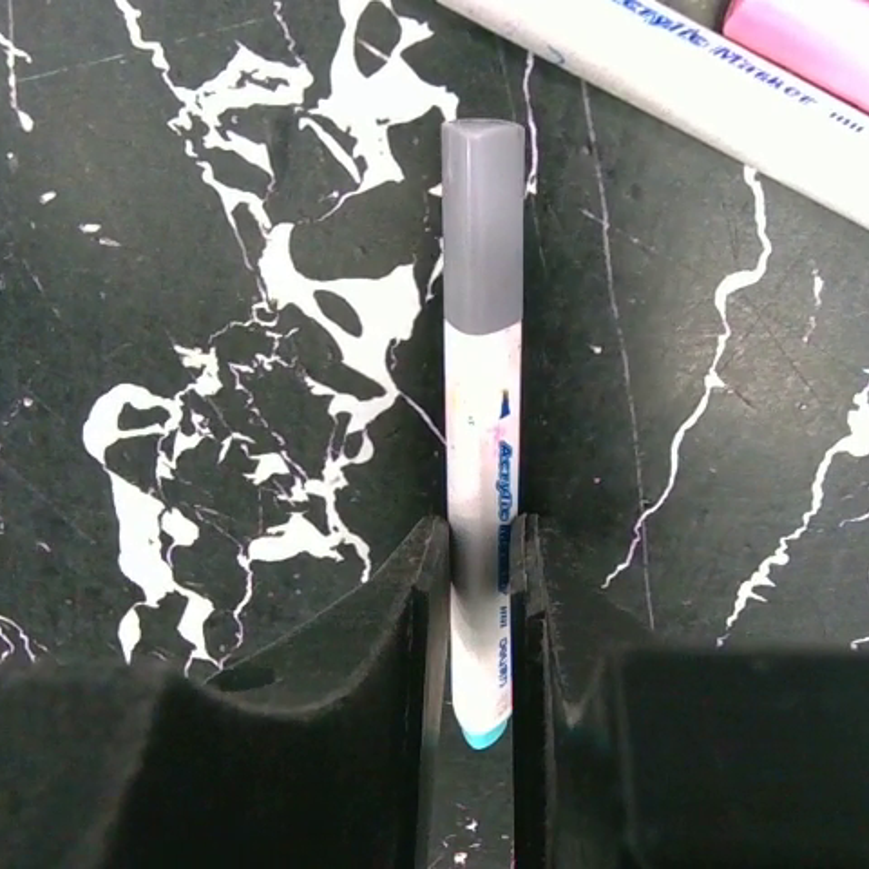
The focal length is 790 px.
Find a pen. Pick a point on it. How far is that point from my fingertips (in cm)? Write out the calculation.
Where the fingertips would meet: at (482, 533), depth: about 14.9 cm
Pen: at (478, 143), depth: about 10.9 cm
Ahead = object depth - fingertip depth = 10.9 - 14.9 = -4.0 cm
Right of the fingertips: about 0.2 cm
Down from the fingertips: about -5.9 cm
Distance = sqrt(ahead^2 + right^2 + down^2) = sqrt((-4.0)^2 + 0.2^2 + (-5.9)^2) = 7.1 cm
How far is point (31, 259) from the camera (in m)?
0.133
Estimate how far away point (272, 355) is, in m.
0.138
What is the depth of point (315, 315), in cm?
13.4
